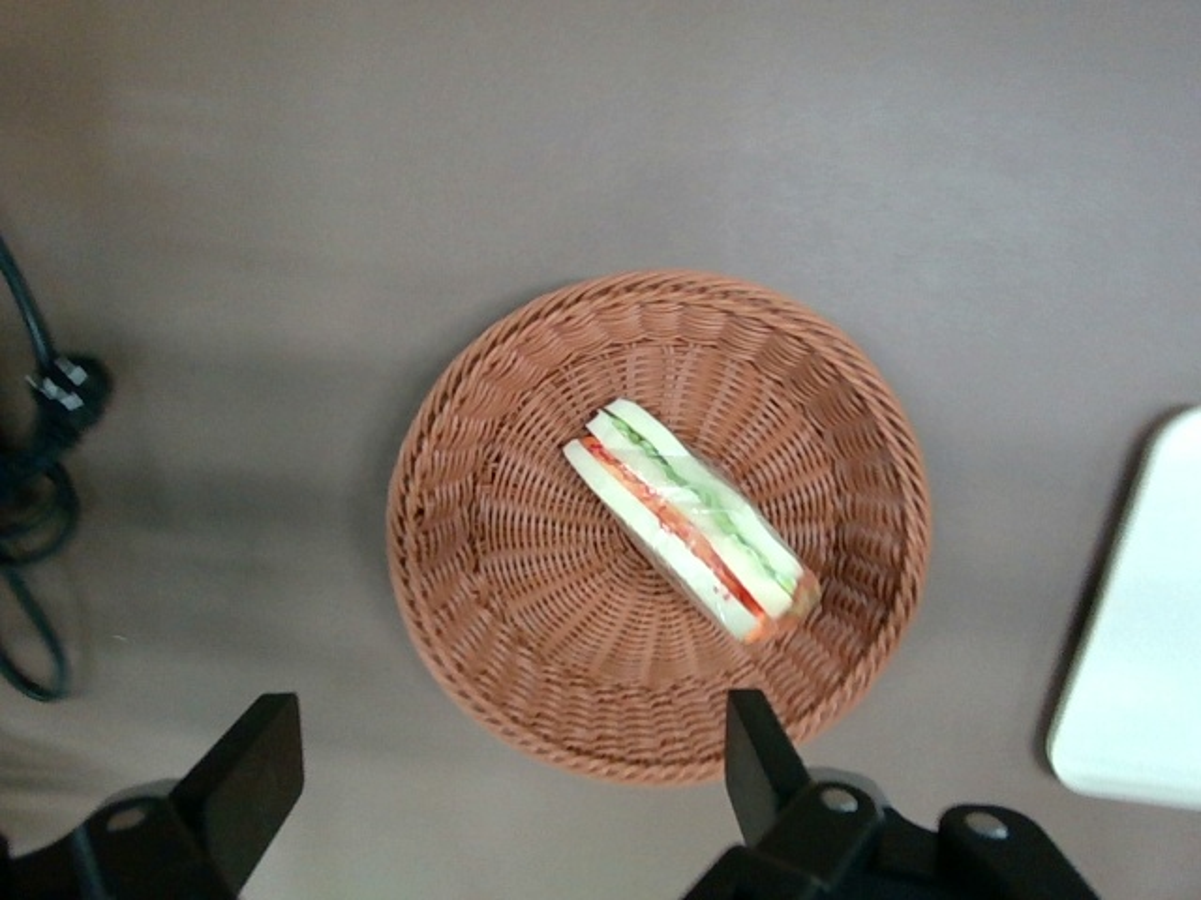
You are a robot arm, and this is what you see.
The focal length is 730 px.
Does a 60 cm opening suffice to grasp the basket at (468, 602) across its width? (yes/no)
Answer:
Yes
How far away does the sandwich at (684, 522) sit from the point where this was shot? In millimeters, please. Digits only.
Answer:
349
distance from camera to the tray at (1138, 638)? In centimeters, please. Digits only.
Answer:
46.5
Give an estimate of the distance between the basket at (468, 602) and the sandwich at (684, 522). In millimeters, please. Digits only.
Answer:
156
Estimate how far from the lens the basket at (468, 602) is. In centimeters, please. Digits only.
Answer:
43.3
